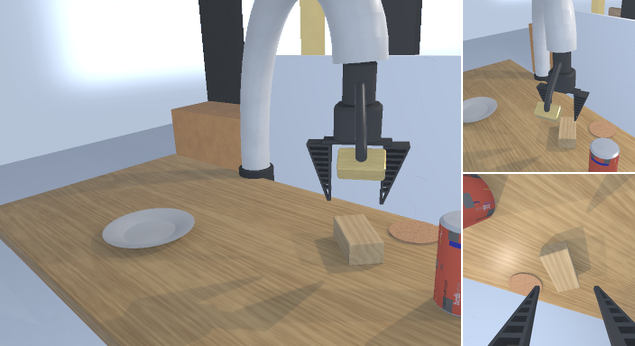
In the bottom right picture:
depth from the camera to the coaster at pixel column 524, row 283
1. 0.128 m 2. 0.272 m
2
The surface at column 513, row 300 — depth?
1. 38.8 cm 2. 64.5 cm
2
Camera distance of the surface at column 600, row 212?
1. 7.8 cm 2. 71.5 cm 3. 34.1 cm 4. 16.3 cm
4
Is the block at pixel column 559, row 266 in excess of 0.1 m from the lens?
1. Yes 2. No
1
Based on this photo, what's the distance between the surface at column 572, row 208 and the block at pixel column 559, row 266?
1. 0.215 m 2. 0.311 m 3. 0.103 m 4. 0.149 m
3
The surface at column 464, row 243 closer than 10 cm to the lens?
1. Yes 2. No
2
